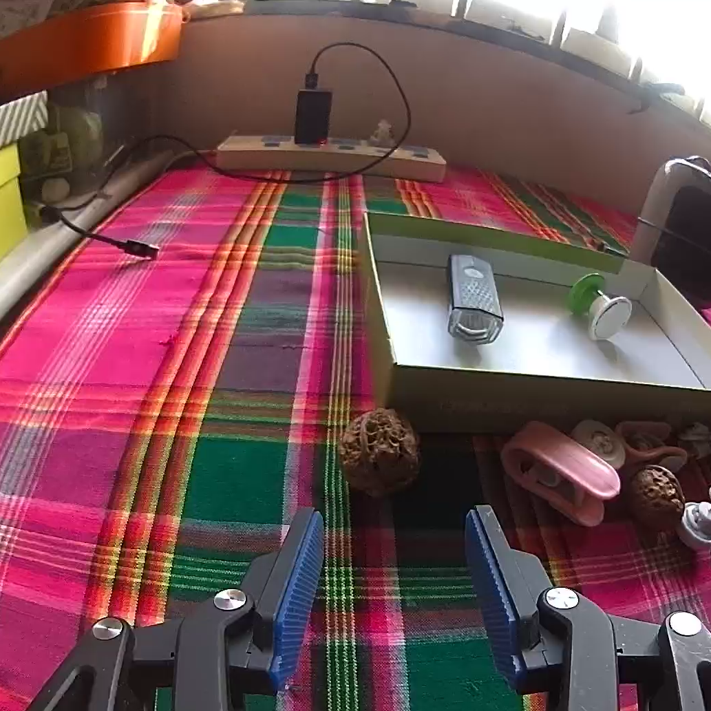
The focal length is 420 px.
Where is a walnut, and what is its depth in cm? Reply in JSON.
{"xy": [380, 458], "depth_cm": 13.4}
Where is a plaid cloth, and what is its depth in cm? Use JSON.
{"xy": [140, 439], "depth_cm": 14.7}
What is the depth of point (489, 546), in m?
0.10
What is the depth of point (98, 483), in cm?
13.0
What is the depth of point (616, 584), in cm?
13.8
